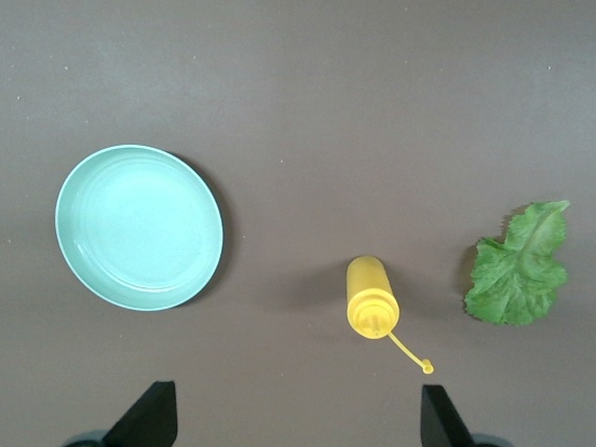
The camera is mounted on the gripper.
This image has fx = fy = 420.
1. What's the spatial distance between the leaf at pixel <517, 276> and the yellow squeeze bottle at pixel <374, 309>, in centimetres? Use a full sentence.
The Euclidean distance from the leaf at pixel <517, 276> to the yellow squeeze bottle at pixel <374, 309> measures 23.3 centimetres.
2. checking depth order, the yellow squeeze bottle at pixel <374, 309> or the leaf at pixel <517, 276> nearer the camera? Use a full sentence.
Of the yellow squeeze bottle at pixel <374, 309> and the leaf at pixel <517, 276>, nearest the camera position is the yellow squeeze bottle.
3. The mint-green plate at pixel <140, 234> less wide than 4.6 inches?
no
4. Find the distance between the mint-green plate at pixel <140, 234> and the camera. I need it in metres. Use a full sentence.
The mint-green plate at pixel <140, 234> sits 0.509 metres from the camera.
